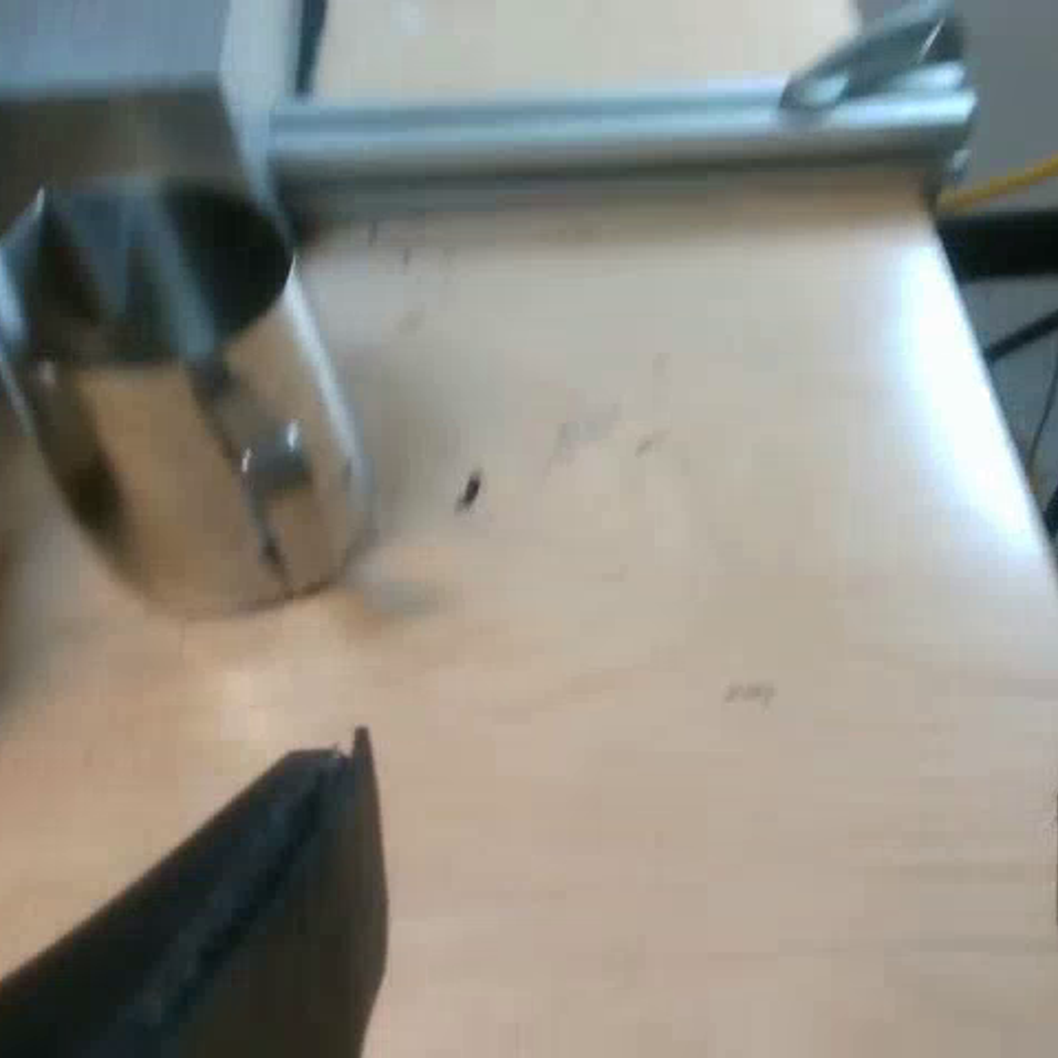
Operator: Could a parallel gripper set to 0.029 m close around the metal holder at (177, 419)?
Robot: Nope.
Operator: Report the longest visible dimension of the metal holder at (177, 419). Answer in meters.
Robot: 0.112 m.
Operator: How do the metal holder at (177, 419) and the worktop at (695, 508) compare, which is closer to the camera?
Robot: The metal holder.
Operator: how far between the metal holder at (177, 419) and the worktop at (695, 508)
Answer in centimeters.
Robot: 14.7 cm.
